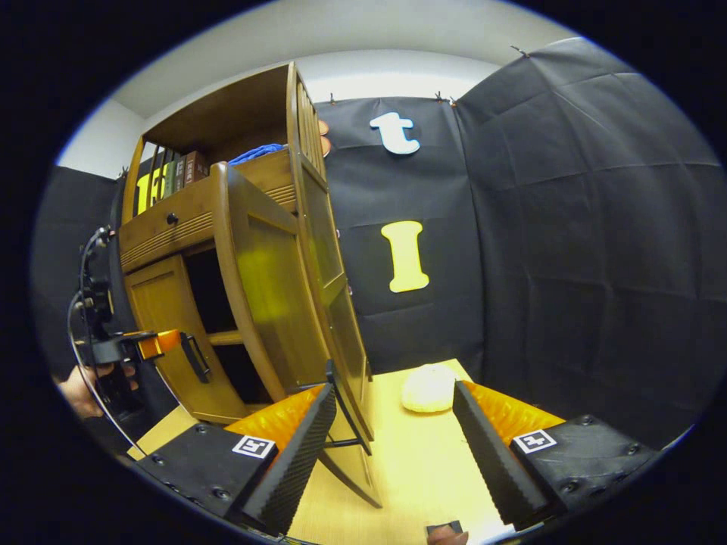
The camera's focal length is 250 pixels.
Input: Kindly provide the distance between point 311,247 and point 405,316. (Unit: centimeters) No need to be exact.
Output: Approximately 68 cm.
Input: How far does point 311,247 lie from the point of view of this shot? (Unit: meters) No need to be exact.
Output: Approximately 0.42 m.
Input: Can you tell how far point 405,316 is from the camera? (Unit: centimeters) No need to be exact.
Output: Approximately 99 cm.
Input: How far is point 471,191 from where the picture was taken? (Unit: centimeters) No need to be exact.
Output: Approximately 97 cm.
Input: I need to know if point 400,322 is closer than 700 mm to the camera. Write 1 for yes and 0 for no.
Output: 0
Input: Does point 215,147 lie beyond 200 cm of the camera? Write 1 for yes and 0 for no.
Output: 0
